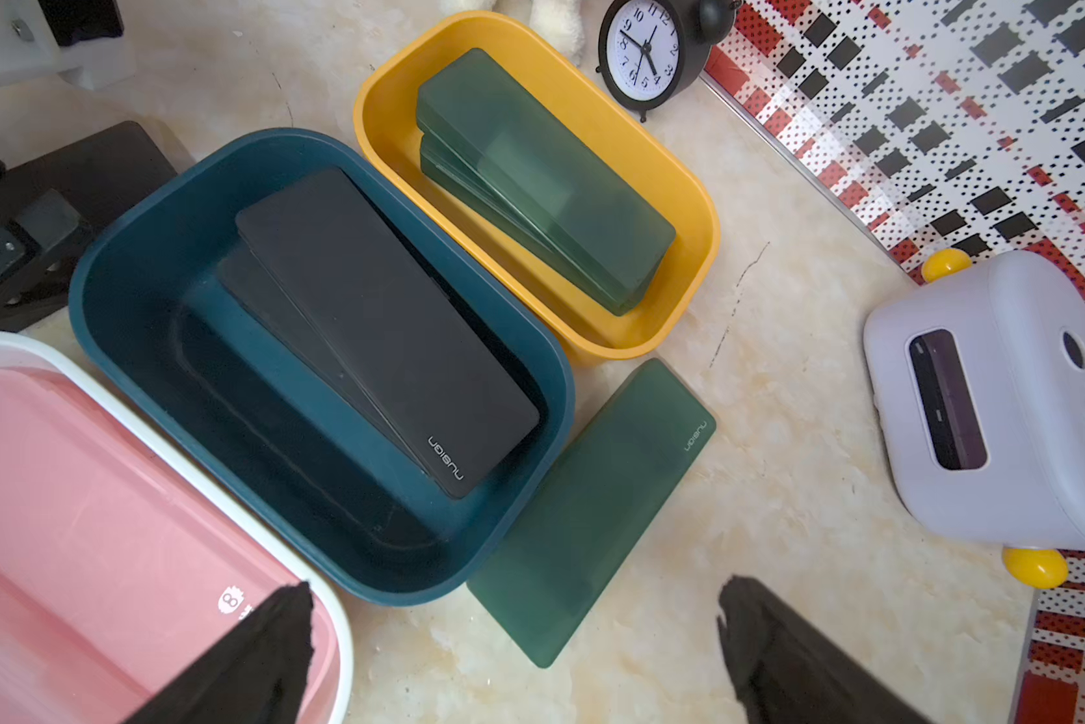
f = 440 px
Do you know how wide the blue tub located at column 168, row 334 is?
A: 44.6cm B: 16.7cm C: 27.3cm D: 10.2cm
B
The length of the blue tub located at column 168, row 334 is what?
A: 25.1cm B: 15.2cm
A
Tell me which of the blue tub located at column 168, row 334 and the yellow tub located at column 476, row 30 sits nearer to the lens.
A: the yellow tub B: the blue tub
B
